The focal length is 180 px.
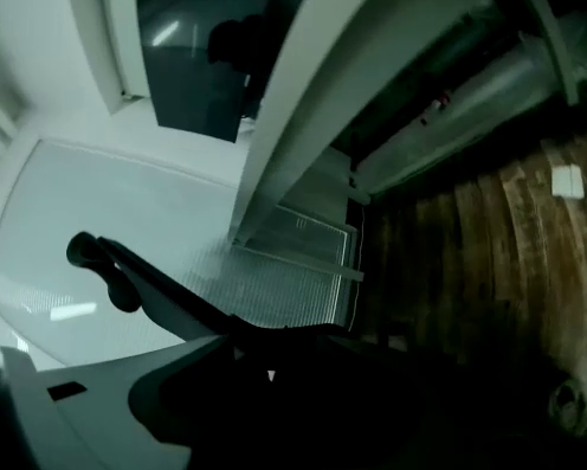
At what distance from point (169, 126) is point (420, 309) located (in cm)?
134.3

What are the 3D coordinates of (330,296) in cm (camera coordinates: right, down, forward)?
(22.2, 35.3, 100.8)

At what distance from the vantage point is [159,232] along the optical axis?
74.0cm

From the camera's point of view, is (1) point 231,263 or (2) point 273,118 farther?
(1) point 231,263

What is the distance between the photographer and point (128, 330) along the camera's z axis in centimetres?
56.7

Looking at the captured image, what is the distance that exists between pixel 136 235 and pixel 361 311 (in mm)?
1276

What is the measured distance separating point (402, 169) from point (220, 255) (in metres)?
1.077

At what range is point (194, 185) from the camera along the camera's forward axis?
34.03 inches

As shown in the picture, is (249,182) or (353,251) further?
(353,251)

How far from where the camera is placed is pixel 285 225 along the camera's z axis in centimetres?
105.0

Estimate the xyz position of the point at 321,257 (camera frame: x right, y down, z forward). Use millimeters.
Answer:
(171, 136, 1095)

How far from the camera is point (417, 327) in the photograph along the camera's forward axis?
636 millimetres

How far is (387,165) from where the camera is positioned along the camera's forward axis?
3.406 ft

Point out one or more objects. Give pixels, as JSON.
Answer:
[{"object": "bag", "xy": [360, 417]}]

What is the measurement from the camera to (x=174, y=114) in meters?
0.566

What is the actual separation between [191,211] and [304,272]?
0.693 metres

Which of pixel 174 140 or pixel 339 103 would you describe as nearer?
pixel 339 103

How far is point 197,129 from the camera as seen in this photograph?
0.658 metres
